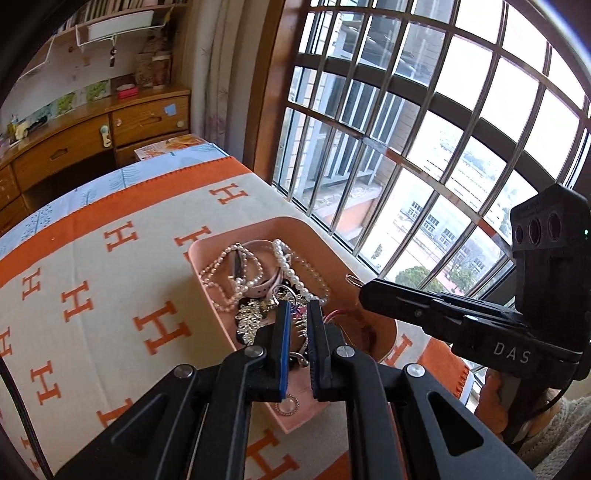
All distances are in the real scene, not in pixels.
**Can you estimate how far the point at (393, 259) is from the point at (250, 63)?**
roughly 83.1 centimetres

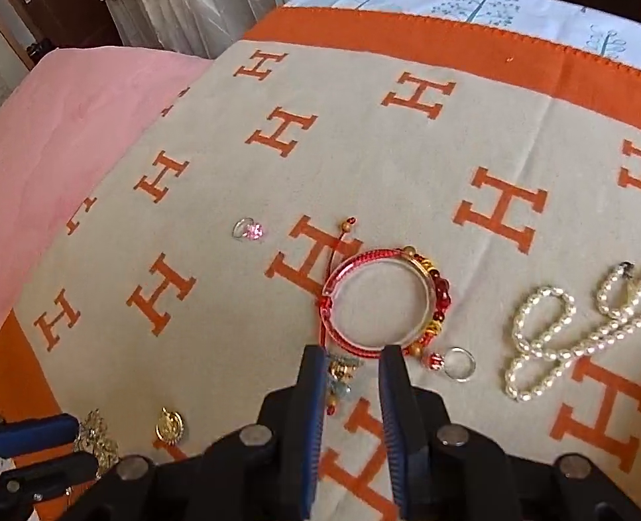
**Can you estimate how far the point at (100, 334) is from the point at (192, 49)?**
roughly 162.9 centimetres

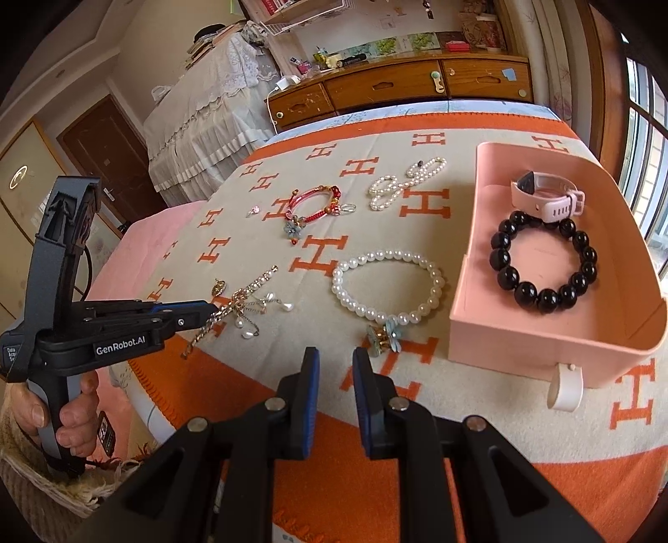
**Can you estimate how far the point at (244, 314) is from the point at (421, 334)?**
roughly 14.9 centimetres

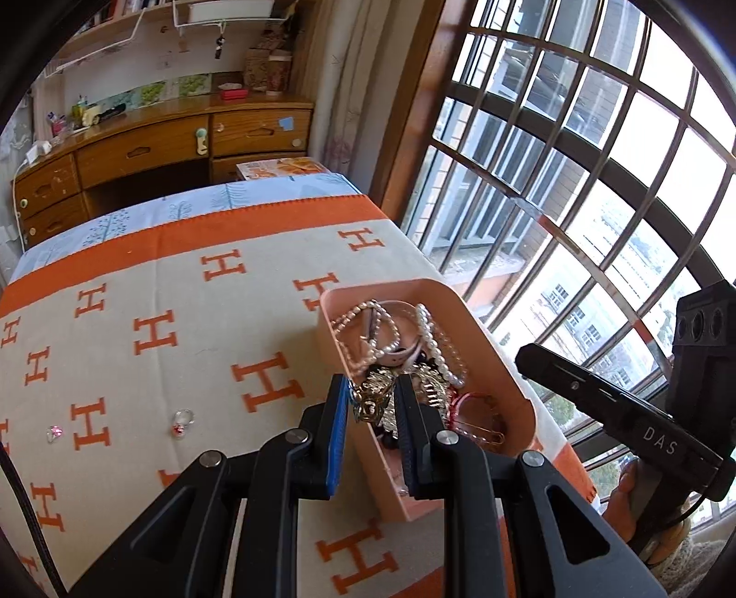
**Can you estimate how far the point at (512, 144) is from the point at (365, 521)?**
roughly 72.7 centimetres

